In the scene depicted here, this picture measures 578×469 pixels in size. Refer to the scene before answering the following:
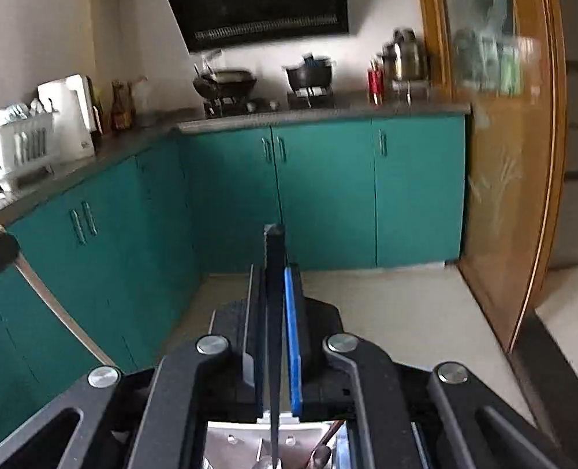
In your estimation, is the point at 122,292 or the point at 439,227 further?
the point at 439,227

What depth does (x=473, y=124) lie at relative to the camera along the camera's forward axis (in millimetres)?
1312

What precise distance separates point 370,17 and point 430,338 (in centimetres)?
159.1

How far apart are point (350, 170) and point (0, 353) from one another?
53.98 inches

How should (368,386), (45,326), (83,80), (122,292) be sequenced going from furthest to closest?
1. (122,292)
2. (83,80)
3. (45,326)
4. (368,386)

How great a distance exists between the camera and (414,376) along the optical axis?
3.05 inches

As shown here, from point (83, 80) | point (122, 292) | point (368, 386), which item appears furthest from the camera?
point (122, 292)

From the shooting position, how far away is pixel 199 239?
5.450 ft

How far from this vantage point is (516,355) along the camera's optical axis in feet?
3.372

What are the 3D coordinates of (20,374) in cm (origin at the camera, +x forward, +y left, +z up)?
(57.7, 58.1, -33.6)

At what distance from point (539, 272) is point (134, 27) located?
2301mm

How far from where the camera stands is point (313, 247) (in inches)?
64.20

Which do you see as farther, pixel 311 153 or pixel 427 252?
pixel 427 252

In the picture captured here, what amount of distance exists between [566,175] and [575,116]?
259 millimetres

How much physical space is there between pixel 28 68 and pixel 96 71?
0.418 meters

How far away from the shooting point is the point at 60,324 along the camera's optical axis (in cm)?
74.2

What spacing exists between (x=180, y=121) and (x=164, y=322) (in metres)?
0.897

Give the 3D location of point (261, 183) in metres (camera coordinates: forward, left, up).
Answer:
(1.520, 0.119, 0.218)

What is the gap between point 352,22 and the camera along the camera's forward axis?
1.625m

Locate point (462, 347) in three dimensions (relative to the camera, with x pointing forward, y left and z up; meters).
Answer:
(1.148, -0.628, -0.430)

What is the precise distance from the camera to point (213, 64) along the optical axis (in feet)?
5.773

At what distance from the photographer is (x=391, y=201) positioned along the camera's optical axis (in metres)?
1.504

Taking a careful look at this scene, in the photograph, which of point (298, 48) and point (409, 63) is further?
point (298, 48)
